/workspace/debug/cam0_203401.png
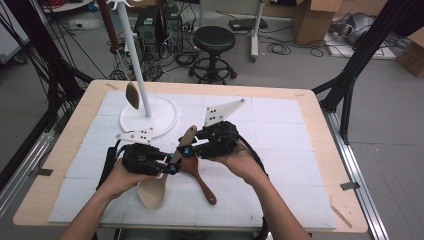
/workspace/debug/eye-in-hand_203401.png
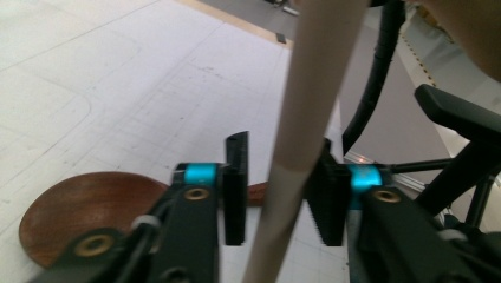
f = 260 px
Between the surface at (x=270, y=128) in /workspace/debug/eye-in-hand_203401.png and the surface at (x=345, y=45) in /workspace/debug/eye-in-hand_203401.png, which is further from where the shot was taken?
The surface at (x=270, y=128) in /workspace/debug/eye-in-hand_203401.png.
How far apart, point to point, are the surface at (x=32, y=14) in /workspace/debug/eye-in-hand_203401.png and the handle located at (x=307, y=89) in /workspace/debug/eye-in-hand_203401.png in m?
Approximately 0.421 m.
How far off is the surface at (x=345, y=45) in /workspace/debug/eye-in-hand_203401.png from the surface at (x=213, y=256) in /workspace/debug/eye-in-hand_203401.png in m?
Approximately 0.058 m.
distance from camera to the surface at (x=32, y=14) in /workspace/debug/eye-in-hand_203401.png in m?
Approximately 0.329 m.
